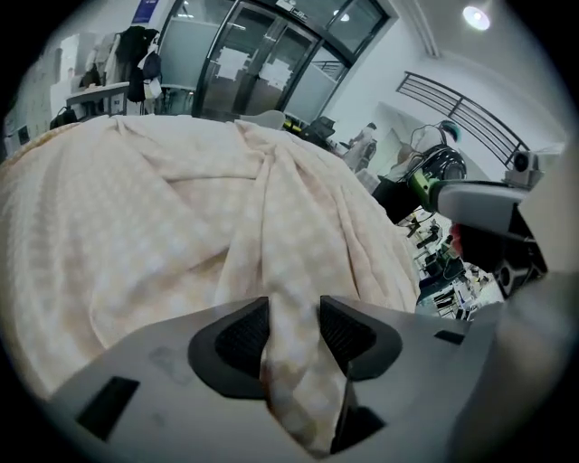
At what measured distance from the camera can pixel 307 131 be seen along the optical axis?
1972mm

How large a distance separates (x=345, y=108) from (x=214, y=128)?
364.4cm

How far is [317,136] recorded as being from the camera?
1.996 meters

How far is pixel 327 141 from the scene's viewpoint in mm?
2236

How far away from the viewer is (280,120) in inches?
38.14

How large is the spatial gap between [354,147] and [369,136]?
0.404 meters

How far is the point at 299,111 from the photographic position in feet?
8.170

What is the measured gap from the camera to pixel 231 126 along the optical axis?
1.005ft

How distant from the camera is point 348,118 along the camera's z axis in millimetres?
2623

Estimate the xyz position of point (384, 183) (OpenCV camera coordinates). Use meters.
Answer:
(0.735, -0.388, 0.946)

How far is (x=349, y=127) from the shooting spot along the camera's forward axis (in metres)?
2.866

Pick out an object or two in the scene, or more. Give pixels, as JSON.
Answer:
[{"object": "tablecloth", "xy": [164, 226]}]

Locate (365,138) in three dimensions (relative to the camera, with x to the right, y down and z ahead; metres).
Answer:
(1.456, -1.886, 2.280)
